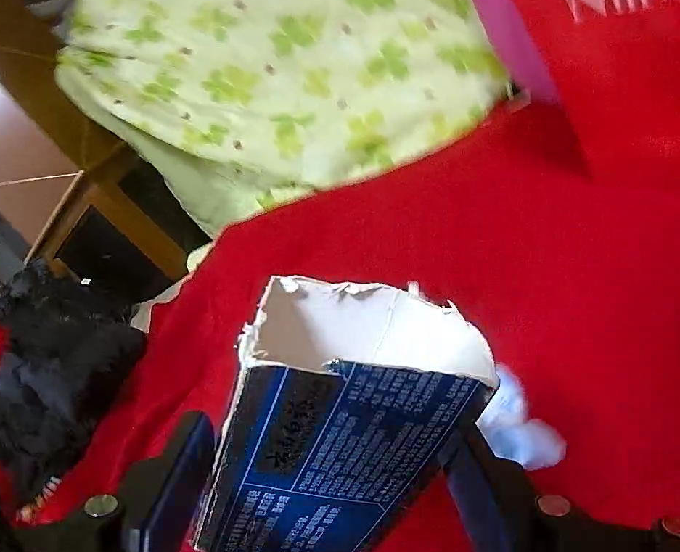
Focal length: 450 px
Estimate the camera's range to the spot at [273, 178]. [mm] 965 mm
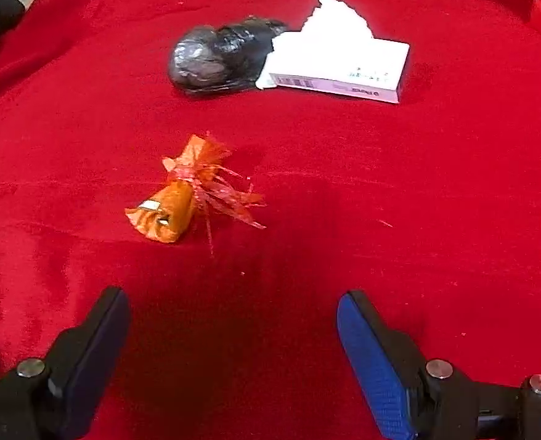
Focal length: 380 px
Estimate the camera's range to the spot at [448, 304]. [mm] 162 mm
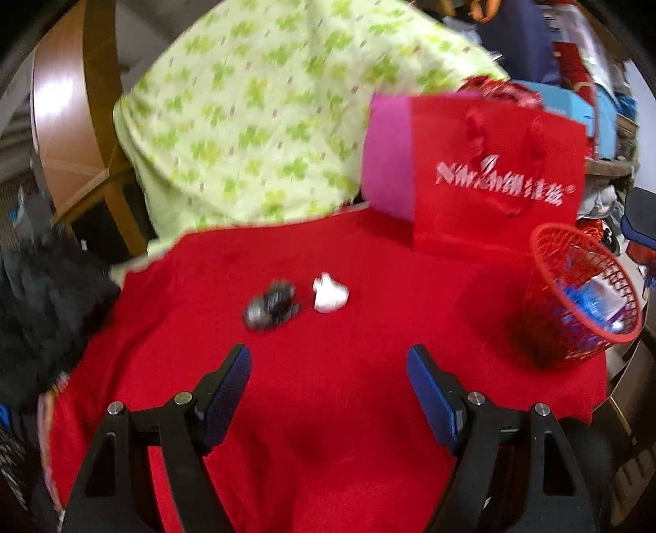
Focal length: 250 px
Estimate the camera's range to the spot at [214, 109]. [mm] 753 mm
